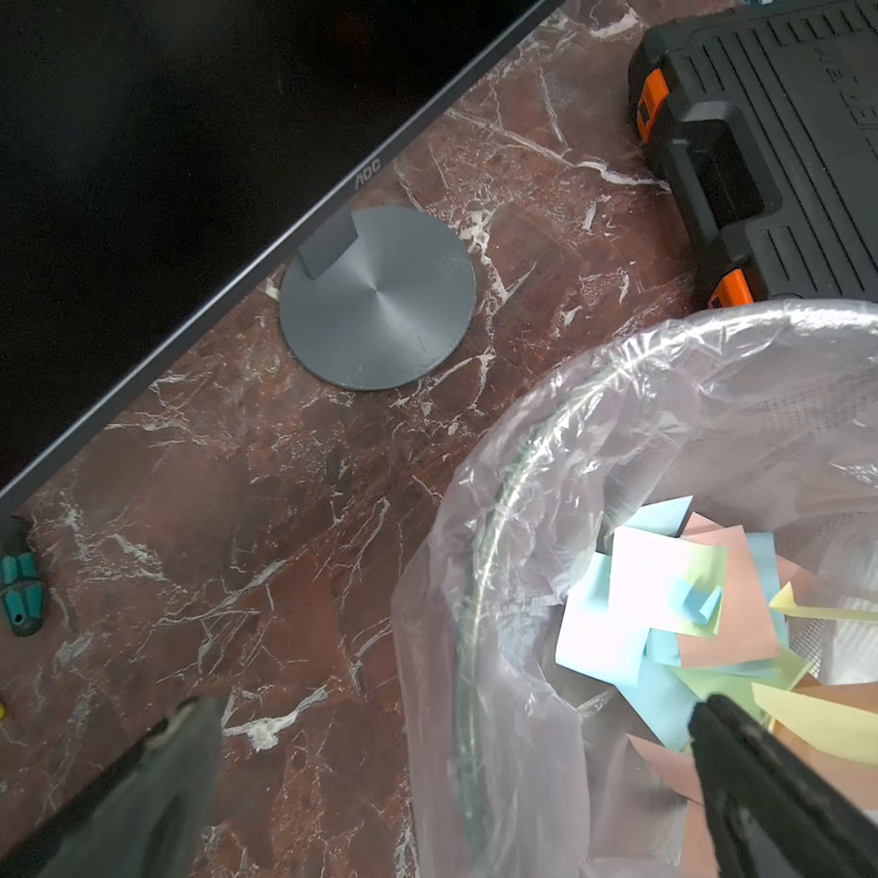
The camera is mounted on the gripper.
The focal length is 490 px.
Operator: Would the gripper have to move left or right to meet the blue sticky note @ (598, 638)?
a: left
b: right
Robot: b
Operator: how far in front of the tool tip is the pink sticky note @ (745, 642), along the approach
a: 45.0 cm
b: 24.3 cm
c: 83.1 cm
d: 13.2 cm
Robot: d
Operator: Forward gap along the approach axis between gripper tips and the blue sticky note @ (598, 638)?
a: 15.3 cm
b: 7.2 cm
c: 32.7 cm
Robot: a
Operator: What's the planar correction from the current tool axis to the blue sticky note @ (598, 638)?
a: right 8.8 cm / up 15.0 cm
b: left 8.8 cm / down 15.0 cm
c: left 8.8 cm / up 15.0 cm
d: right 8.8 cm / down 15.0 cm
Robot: d
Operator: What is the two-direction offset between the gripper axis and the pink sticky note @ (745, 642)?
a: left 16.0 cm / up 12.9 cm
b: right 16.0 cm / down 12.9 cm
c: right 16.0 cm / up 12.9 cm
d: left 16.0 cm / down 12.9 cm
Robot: b
